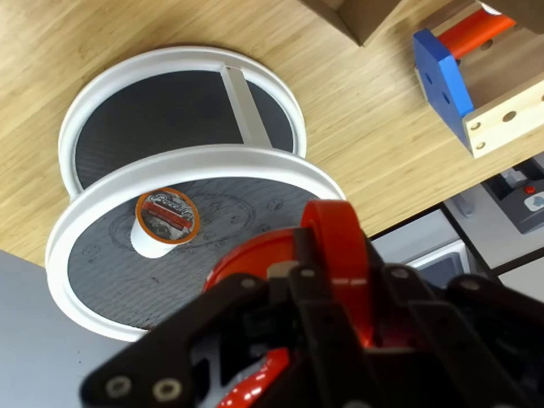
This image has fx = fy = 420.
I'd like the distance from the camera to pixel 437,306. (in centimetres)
Roughly 10.5 centimetres
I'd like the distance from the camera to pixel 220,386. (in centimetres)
Roughly 10.6 centimetres
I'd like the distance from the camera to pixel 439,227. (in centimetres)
Roughly 93.0 centimetres
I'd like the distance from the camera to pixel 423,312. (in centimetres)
Roughly 10.2 centimetres
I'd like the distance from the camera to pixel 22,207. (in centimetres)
Roughly 53.0 centimetres
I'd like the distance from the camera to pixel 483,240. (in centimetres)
Roughly 86.2 centimetres
